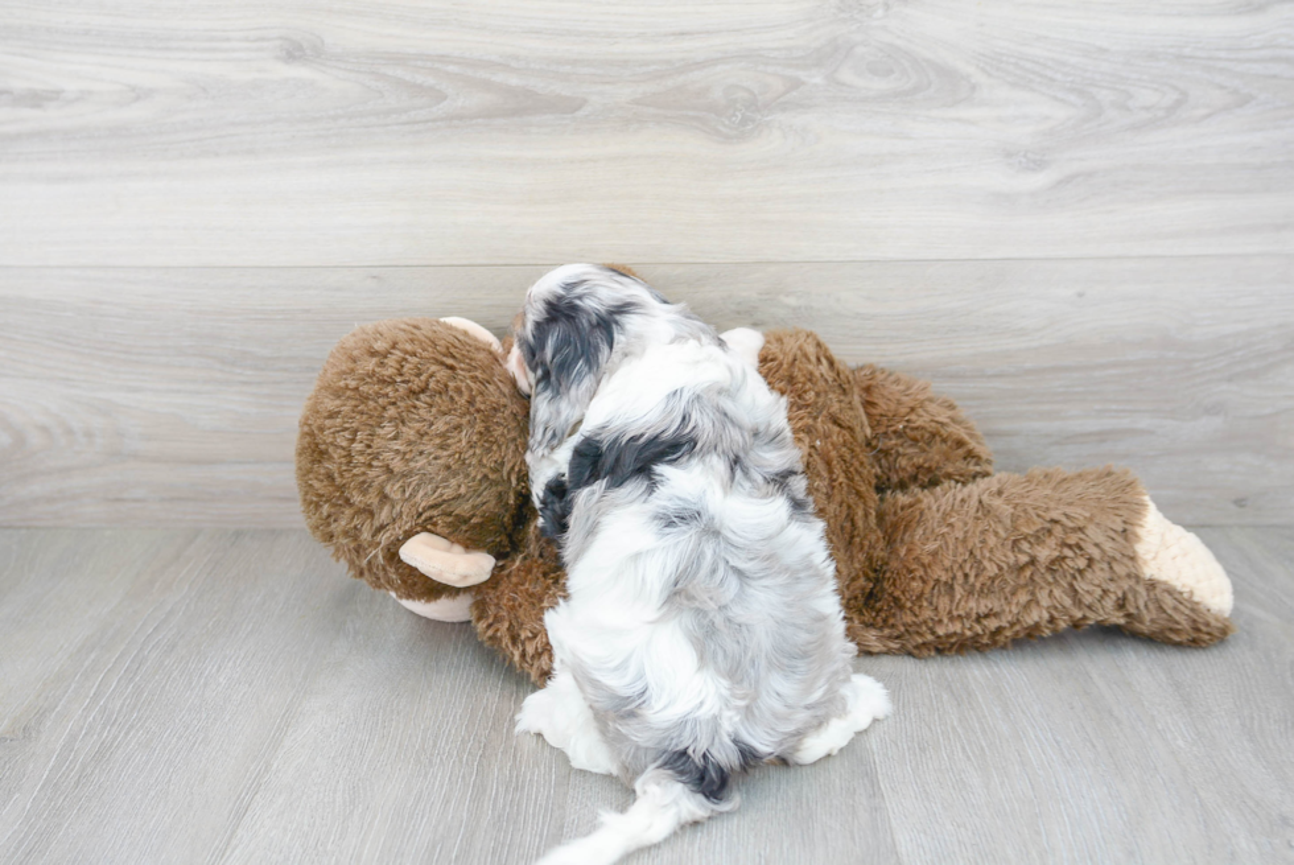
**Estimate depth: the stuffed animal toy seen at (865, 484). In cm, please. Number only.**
65.3

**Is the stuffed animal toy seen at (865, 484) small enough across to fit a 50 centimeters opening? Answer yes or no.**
Yes

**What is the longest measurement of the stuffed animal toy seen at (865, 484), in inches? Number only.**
19.7

